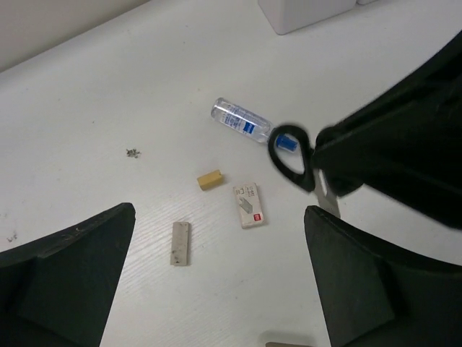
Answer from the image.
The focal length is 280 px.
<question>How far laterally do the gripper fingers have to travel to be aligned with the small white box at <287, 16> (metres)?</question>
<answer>right 0.094 metres</answer>
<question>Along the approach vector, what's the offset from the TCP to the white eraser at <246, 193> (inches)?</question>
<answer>about 5.3 inches</answer>
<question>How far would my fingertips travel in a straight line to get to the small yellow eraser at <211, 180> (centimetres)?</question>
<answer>about 21.8 centimetres</answer>
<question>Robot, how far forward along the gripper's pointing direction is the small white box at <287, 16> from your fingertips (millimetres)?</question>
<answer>about 377 millimetres</answer>
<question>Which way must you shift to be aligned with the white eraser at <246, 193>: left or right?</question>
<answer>right</answer>
